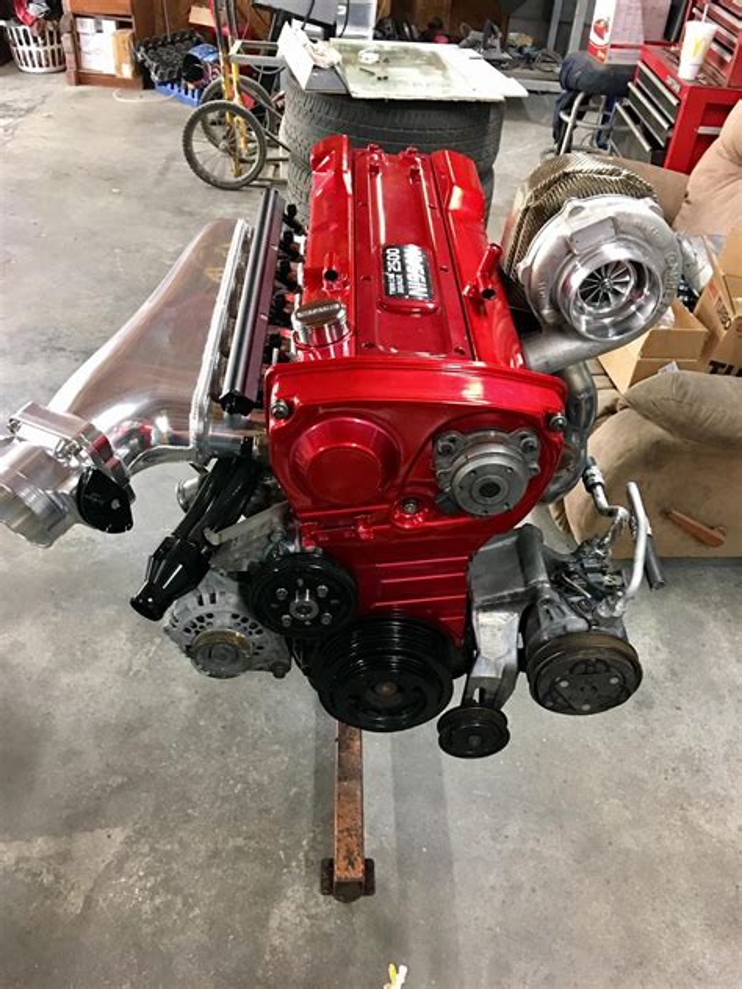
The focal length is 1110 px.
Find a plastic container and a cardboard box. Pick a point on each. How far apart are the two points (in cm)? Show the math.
Plastic container: pixel (695, 47), depth ≈ 345.2 cm
Cardboard box: pixel (658, 349), depth ≈ 251.9 cm
Offset across the image ≈ 112.2 cm
Depth offset = 345.2 - 251.9 = 93.3 cm
Total distance = sqrt(offset across the image^2 + depth offset^2) = sqrt(112.2^2 + 93.3^2) = 145.9 cm
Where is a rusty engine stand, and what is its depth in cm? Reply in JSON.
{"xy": [348, 825], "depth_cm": 203.4}
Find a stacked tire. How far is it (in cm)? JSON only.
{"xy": [387, 132], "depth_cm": 279.9}
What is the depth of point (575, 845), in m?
2.127
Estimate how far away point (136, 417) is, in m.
1.793
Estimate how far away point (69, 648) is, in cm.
239.2
